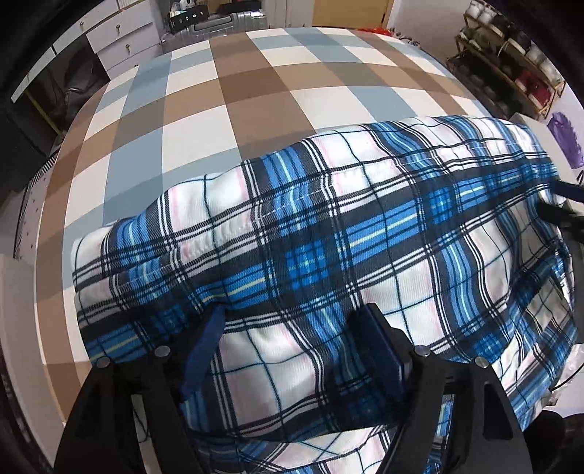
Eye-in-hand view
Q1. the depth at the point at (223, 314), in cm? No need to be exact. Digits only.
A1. 10

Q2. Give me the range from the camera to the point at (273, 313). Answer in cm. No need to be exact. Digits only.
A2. 10

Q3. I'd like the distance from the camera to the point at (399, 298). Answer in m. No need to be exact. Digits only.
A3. 0.10

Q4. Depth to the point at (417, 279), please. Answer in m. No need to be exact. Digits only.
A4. 0.10

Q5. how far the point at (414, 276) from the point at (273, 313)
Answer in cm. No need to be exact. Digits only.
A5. 7

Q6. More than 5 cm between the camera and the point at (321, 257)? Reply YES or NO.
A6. YES

